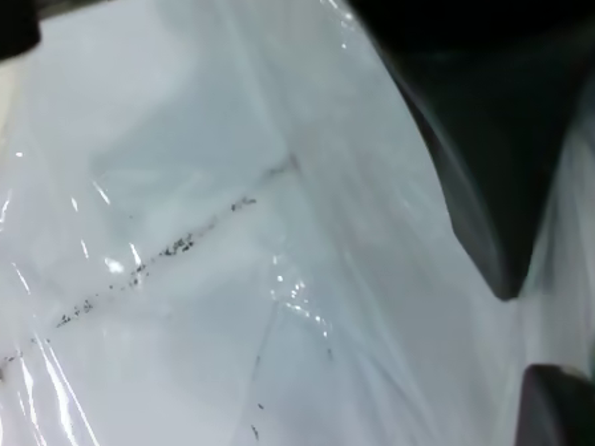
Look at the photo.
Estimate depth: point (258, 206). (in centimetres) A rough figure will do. 30 centimetres
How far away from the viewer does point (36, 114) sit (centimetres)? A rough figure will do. 29 centimetres
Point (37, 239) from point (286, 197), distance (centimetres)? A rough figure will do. 9 centimetres
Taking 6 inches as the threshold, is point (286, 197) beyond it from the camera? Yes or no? yes
